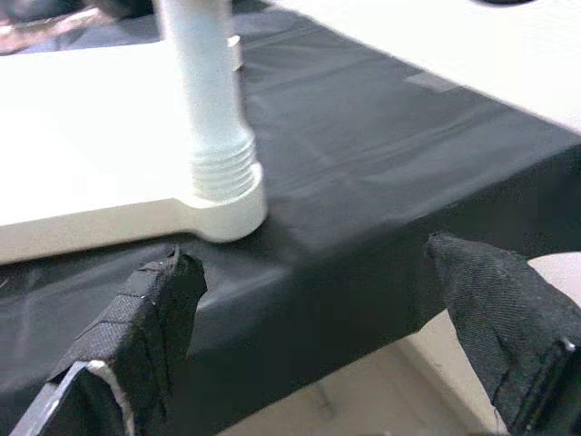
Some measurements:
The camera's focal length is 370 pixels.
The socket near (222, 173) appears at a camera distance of 21.5 centimeters.
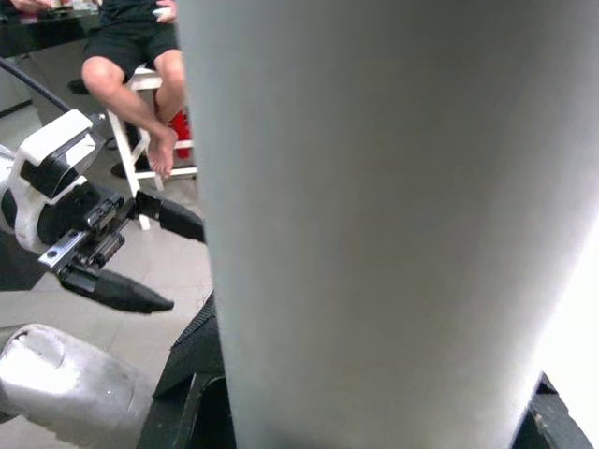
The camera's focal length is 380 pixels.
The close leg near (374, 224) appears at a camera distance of 4.4 centimeters.
